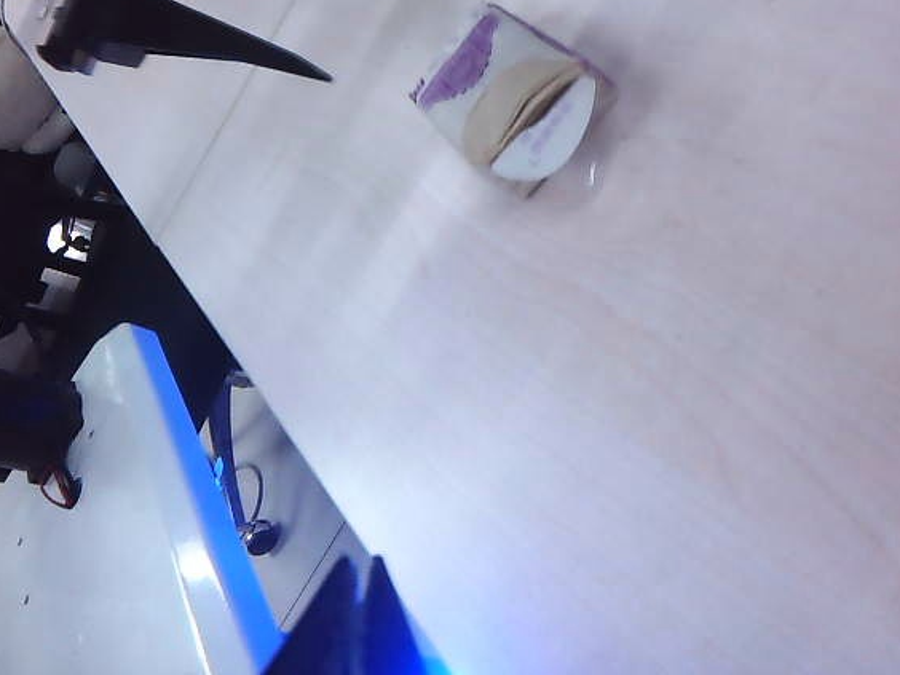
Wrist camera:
Relative to the gripper, the packet at pixel (516, 101) is on the right.
Along where the gripper points, the separation between its tips and the packet at pixel (516, 101) is 0.20 m.
